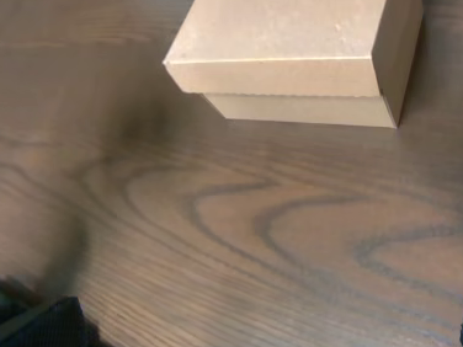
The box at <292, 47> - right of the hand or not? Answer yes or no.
Yes.
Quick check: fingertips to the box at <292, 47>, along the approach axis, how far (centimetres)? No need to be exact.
24 centimetres.
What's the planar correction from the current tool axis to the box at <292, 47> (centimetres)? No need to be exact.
1 centimetre right, 4 centimetres up.
